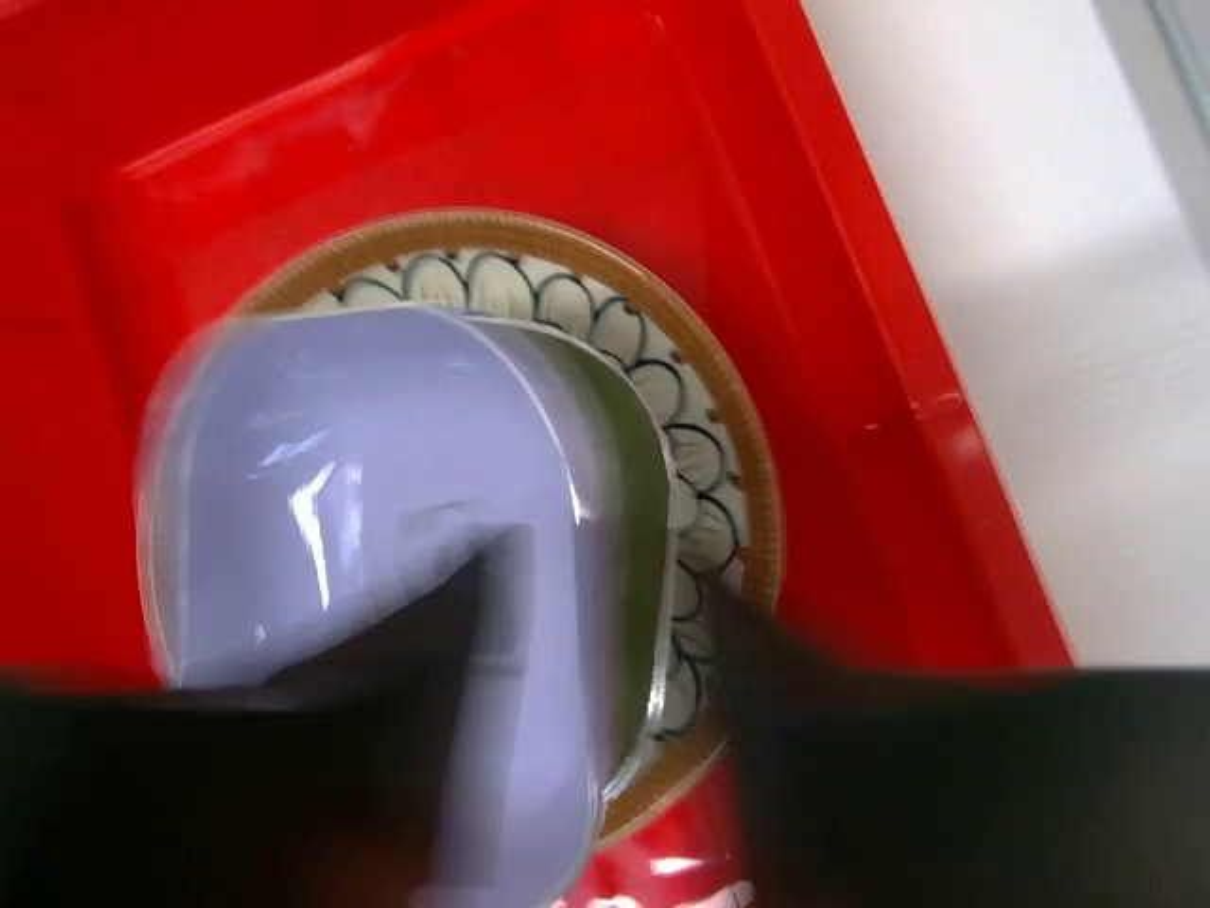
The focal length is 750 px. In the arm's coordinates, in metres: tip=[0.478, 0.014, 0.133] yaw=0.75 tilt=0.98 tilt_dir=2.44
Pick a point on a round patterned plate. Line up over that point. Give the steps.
Round patterned plate: pixel (709, 464)
Spot straight below the gripper: (662, 534)
Error right in the picture ≈ 0.019 m
Error up in the picture ≈ 0.022 m
Picture right, in the arm's axes = (cos(yaw), sin(yaw)) = (cos(0.75), sin(0.75)) = (0.732, 0.682)
Picture up, in the arm's axes = (-sin(yaw), cos(yaw)) = (-0.682, 0.732)
Move = error right · picture right + error up · picture up = 0.019 · (0.732, 0.682) + 0.022 · (-0.682, 0.732) = (-0.001, 0.029) m
Goal = tip + move = (0.478, 0.014) + (-0.001, 0.029) = (0.477, 0.043) m
Distance to move = √((-0.001)² + 0.029²) = 0.029 m
Lined up to begin with (within 0.02 m)? 0.029 ≥ 0.02, so no
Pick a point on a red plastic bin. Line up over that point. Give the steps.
Red plastic bin: pixel (473, 133)
Spot straight below the gripper: (662, 534)
Error right in the picture ≈ -0.068 m
Error up in the picture ≈ 0.145 m
Picture right, in the arm's axes = (cos(yaw), sin(yaw)) = (cos(0.75), sin(0.75)) = (0.732, 0.682)
Picture up, in the arm's axes = (-sin(yaw), cos(yaw)) = (-0.682, 0.732)
Move = error right · picture right + error up · picture up = -0.068 · (0.732, 0.682) + 0.145 · (-0.682, 0.732) = (-0.149, 0.060) m
Goal = tip + move = (0.478, 0.014) + (-0.149, 0.060) = (0.329, 0.074) m
Distance to move = √((-0.149)² + 0.060²) = 0.161 m
Lined up to begin with (within 0.02 m)? 0.161 ≥ 0.02, so no
